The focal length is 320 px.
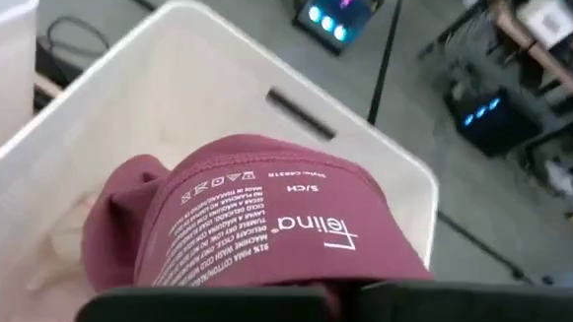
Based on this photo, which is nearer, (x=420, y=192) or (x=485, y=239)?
(x=420, y=192)

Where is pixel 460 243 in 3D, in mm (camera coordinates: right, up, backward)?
(1201, -574, -2211)

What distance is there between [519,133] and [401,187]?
3194mm

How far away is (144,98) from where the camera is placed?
310 mm

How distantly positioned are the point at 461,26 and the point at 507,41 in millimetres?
531

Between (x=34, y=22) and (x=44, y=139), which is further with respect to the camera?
(x=34, y=22)

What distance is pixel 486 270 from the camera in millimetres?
2205

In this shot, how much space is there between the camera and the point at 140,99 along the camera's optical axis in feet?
0.996

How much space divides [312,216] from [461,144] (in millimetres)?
3305

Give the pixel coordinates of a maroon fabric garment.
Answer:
(257, 220)

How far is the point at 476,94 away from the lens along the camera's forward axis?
9.887ft

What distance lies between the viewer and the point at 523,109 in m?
2.721

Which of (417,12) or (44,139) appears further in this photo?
(417,12)

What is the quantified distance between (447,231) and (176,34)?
2353 mm

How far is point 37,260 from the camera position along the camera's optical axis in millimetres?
282

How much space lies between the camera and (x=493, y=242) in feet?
7.860

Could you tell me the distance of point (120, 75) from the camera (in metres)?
0.239

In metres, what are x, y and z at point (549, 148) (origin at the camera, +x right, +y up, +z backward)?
(2.967, 0.144, -3.619)
